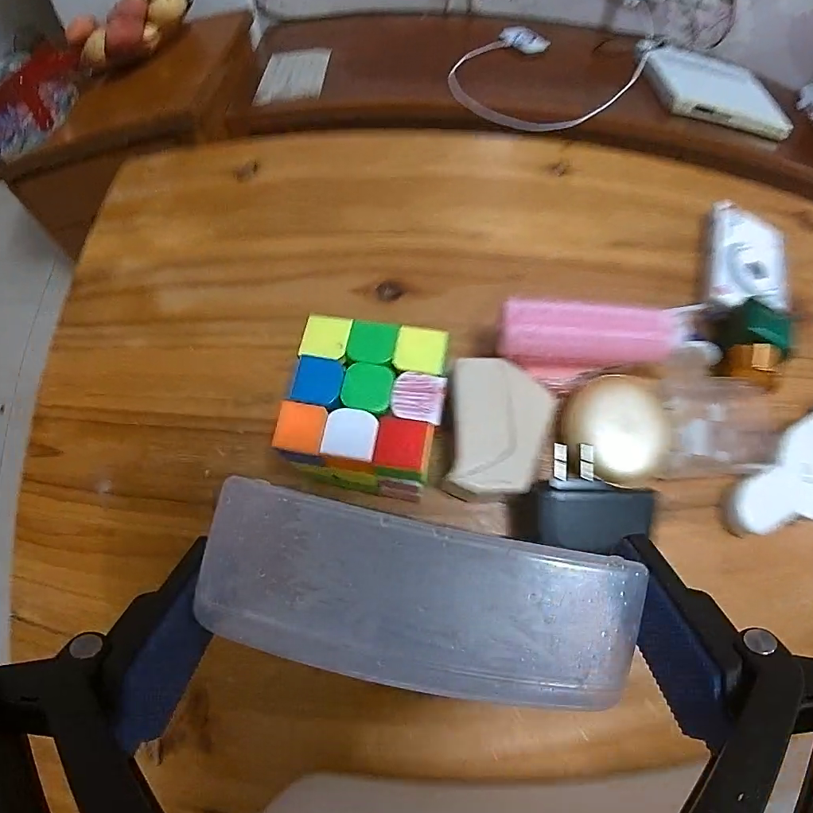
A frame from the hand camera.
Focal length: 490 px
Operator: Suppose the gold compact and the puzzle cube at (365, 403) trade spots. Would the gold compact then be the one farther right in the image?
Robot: no
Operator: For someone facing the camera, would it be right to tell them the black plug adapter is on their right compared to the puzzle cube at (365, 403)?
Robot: no
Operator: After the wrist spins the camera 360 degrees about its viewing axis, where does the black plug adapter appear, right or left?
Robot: right
